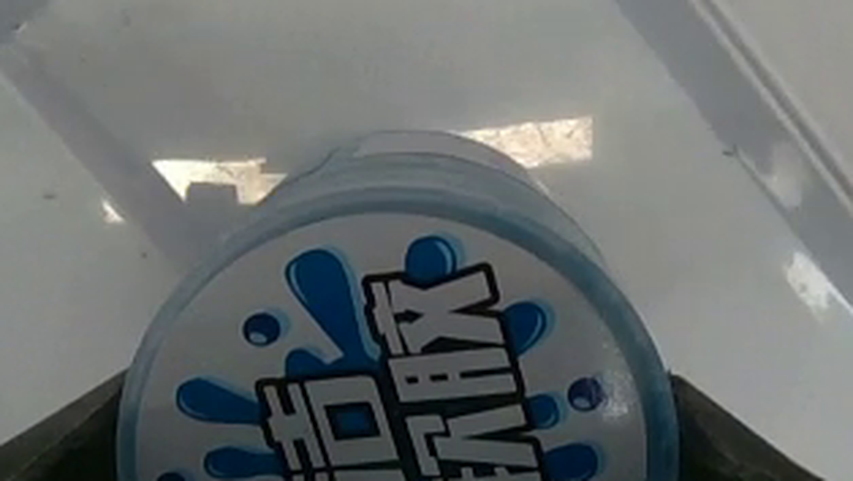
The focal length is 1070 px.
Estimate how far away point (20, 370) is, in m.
0.22
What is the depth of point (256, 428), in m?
0.12
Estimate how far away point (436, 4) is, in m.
0.22
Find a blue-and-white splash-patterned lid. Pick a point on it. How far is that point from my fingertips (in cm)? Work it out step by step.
Where the fingertips would meet: pixel (406, 395), depth ≈ 14.9 cm
Blue-and-white splash-patterned lid: pixel (400, 411), depth ≈ 11.9 cm
Ahead = object depth − fingertip depth = 11.9 − 14.9 = -3.0 cm
Right of the fingertips ≈ 0.1 cm
Down from the fingertips ≈ -0.2 cm
Distance = √(ahead² + right² + down²) = √((-3.0)² + 0.1² + (-0.2)²) = 3.0 cm
